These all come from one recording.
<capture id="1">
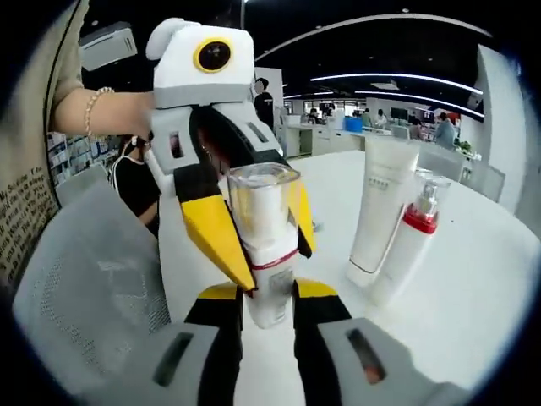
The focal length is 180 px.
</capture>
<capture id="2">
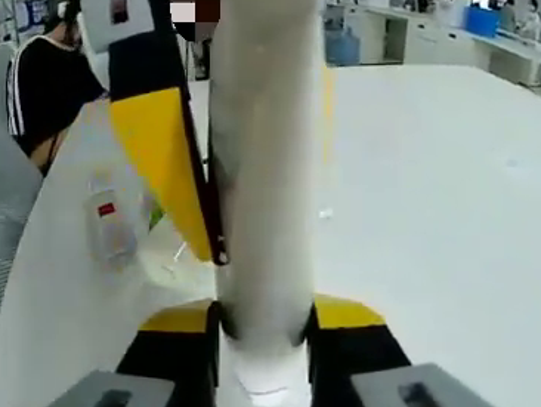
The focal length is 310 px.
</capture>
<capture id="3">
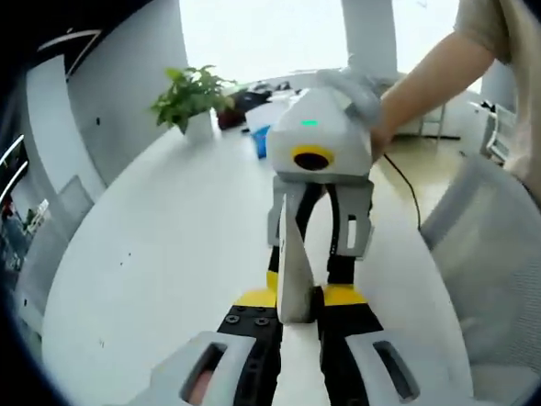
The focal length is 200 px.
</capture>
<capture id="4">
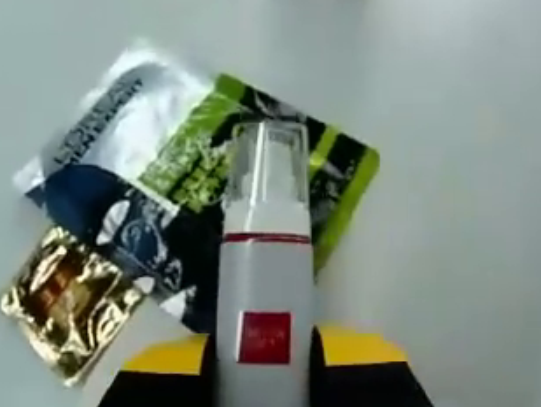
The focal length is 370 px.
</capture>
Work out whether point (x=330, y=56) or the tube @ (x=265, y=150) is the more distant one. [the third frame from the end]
Point (x=330, y=56).
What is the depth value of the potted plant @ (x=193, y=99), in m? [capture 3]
~0.638 meters.
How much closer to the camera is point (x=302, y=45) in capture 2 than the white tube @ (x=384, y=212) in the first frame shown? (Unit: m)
0.093 meters.
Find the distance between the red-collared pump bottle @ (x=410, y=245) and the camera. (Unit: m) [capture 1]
~0.122 meters.
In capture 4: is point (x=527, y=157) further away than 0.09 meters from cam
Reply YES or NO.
YES.
